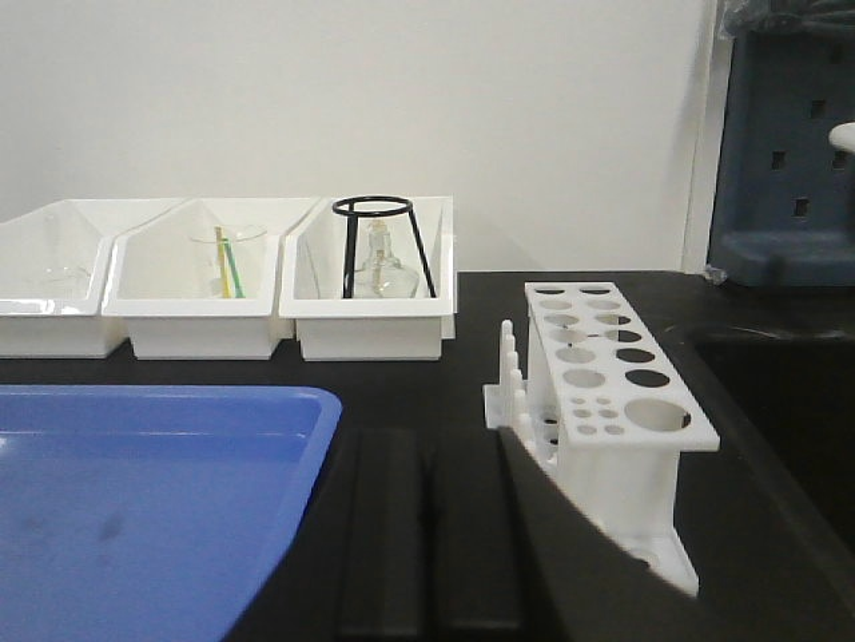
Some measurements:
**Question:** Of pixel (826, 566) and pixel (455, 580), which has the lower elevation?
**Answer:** pixel (826, 566)

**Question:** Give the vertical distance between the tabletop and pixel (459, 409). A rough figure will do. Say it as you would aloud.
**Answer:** zero centimetres

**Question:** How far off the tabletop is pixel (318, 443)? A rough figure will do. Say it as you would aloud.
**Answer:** three centimetres

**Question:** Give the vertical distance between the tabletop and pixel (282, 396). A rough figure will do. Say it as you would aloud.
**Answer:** three centimetres

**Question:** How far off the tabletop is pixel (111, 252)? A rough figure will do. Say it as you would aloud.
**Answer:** ten centimetres

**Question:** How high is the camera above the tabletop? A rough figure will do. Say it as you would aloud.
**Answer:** twenty-seven centimetres

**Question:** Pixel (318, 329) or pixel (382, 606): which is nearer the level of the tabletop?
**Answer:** pixel (318, 329)

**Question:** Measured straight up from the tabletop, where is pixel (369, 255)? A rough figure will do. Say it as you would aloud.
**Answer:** eight centimetres

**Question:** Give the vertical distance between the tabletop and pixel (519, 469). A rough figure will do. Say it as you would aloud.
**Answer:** twenty-one centimetres

